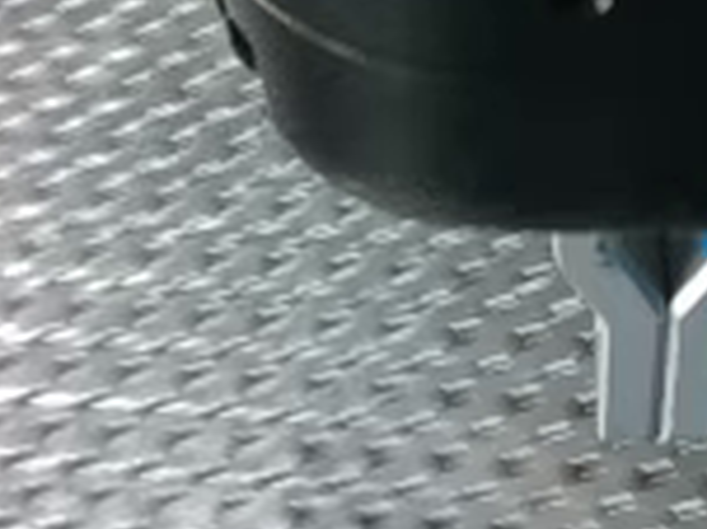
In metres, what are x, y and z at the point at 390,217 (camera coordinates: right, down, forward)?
(0.012, -0.015, 0.451)

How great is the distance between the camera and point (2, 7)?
0.52 m

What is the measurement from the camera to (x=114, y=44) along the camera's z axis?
503 mm

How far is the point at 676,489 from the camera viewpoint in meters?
0.39

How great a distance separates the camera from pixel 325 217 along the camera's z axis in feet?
1.49

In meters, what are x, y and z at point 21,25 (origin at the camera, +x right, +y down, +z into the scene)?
(-0.113, -0.082, 0.515)

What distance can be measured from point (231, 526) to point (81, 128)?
0.494ft

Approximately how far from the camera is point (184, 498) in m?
0.43

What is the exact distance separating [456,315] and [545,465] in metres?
0.06

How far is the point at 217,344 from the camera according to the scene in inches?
17.54

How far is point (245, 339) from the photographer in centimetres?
44.3

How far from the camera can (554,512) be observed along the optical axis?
0.40 meters

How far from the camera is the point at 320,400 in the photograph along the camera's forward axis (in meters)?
0.43

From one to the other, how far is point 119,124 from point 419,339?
5.18 inches

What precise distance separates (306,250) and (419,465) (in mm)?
81

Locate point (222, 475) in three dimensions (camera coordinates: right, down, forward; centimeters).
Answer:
(-3.8, 6.2, 42.7)
